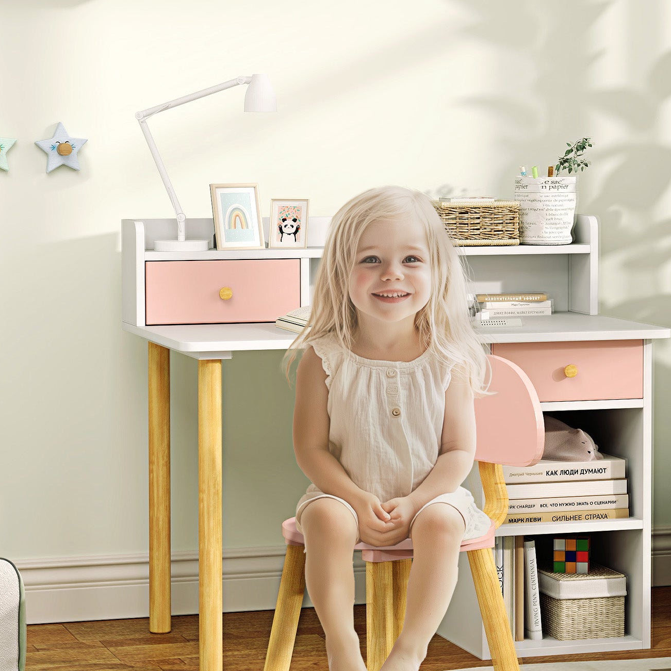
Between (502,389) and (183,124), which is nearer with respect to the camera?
(502,389)

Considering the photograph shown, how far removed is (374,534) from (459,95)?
156 centimetres

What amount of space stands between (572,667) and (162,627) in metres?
0.91

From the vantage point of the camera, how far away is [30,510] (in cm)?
336

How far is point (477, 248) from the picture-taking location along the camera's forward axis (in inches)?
127

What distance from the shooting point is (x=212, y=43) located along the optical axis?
3.35 metres

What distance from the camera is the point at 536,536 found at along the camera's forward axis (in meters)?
3.23

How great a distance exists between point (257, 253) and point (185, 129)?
388mm

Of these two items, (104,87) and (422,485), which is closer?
(422,485)

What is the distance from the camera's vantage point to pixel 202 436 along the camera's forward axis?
283cm

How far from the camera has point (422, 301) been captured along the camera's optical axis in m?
2.20

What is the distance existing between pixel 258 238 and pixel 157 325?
295mm

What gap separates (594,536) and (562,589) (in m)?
0.26

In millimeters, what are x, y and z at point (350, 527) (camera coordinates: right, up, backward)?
(23, -284, -2172)

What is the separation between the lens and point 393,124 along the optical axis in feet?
11.3

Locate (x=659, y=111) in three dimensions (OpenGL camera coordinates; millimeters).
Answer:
(806, 558, -3572)

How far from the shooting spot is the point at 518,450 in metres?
2.48

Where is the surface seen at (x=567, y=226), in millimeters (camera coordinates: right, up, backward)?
(533, 250, -3319)

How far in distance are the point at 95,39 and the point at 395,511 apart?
5.14 feet

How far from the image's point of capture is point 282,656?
249cm
